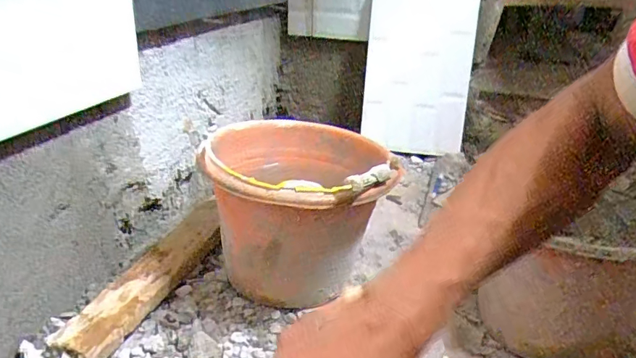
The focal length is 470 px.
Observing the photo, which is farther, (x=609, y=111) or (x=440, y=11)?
(x=440, y=11)

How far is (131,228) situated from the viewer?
2.524 feet

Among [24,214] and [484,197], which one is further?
[24,214]

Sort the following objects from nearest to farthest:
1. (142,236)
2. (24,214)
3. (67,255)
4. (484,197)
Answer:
1. (484,197)
2. (24,214)
3. (67,255)
4. (142,236)

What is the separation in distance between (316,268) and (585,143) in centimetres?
36.5

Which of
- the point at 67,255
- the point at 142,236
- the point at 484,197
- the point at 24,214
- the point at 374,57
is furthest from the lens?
the point at 374,57

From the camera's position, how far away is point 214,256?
0.749 m

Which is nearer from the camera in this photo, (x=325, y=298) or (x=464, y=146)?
(x=325, y=298)

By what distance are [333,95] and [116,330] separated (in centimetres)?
110.8

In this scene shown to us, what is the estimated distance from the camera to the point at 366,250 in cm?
81.5

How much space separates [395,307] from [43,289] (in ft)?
1.569

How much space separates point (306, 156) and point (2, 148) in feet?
1.394

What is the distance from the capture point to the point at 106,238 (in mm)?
696

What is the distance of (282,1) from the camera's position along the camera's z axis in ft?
4.125

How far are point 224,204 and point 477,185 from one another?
31.7 cm

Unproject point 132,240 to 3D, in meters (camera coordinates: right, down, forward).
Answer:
(-0.305, 0.102, 0.780)

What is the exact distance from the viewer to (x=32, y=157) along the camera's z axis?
53.4cm

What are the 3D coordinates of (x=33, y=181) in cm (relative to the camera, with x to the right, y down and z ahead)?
(-32.4, 0.3, 54.1)

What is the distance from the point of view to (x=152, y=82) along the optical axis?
2.477ft

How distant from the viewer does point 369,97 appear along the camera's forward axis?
1.261 m

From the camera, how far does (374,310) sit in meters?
0.316

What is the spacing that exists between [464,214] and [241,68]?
2.763ft

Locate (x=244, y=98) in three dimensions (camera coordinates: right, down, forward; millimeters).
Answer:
(-183, -199, 1184)
